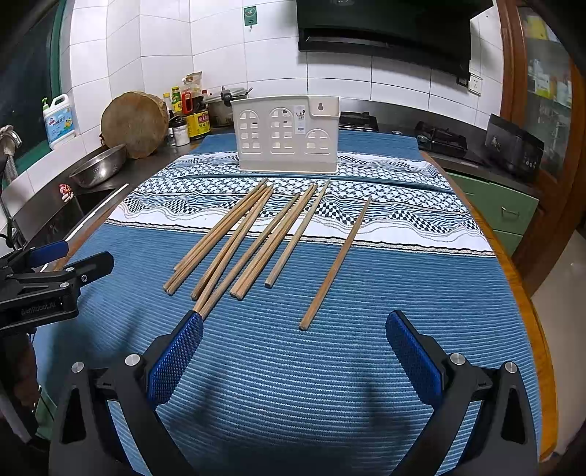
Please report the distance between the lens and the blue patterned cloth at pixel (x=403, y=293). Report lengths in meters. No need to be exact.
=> 0.20 metres from the camera.
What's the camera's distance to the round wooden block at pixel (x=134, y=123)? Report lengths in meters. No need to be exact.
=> Depth: 0.63 metres.
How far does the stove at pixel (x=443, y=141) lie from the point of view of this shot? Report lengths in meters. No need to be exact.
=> Roughly 0.73 metres from the viewpoint.
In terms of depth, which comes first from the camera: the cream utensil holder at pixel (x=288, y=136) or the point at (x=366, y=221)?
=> The point at (x=366, y=221) is closer to the camera.
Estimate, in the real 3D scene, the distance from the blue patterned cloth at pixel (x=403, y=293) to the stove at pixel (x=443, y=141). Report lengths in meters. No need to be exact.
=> 0.91 metres or so.
